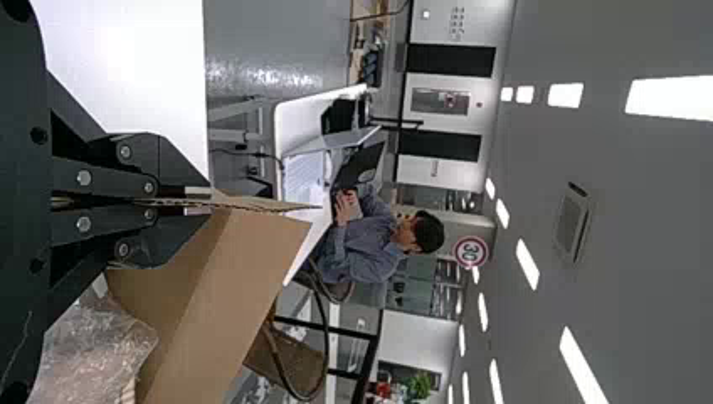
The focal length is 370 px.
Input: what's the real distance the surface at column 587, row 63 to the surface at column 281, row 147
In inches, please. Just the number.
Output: 168.0
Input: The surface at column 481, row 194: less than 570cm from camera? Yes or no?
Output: No.
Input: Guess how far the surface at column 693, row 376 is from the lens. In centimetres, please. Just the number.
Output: 204.2
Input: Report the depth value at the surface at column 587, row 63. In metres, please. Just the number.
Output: 4.006
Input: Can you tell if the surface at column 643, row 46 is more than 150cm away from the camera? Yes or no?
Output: Yes.
